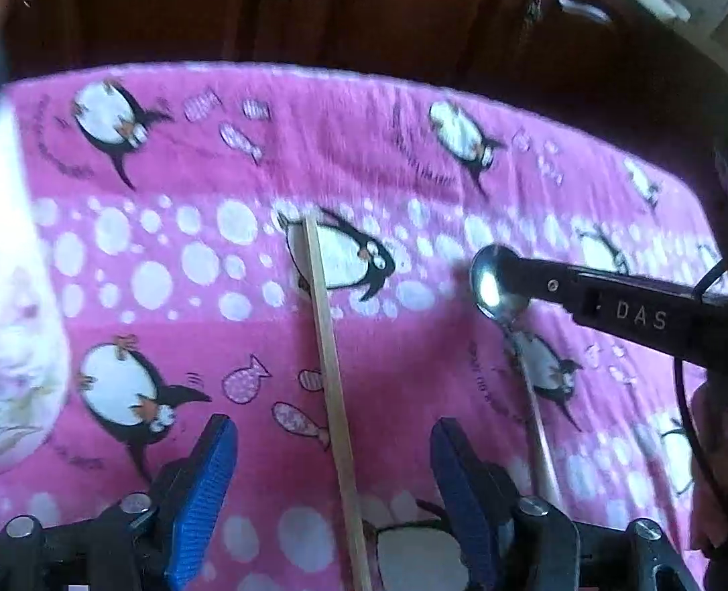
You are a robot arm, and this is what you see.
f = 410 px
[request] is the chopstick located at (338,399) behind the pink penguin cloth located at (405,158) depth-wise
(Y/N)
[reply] N
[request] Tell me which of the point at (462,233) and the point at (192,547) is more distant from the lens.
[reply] the point at (462,233)
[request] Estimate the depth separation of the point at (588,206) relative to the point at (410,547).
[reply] 13.0 cm
